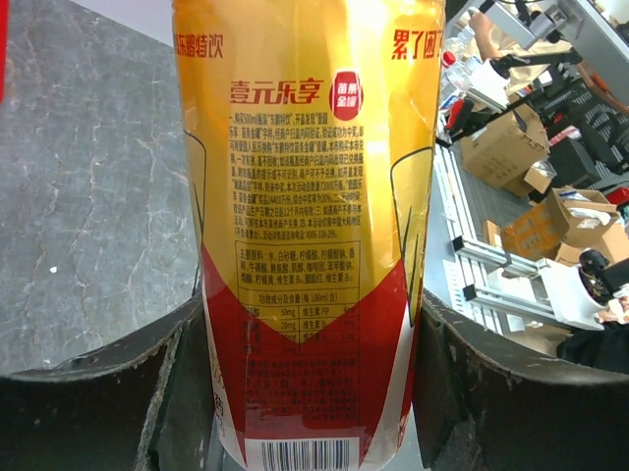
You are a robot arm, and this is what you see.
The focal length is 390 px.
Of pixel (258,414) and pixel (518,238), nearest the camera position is pixel (258,414).
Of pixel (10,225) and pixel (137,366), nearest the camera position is pixel (137,366).
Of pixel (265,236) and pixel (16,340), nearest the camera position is pixel (265,236).
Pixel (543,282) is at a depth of 87.9 cm.
